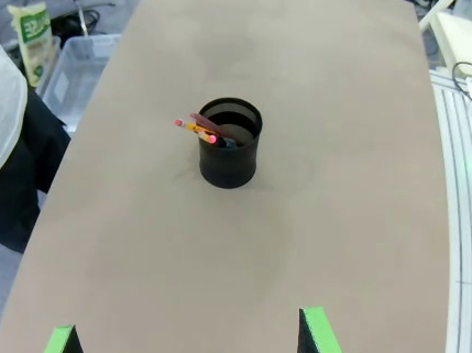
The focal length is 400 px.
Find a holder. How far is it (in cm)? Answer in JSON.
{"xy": [229, 154], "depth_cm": 47.8}
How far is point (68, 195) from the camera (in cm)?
57.3
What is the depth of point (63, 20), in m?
2.142
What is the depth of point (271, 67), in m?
0.646
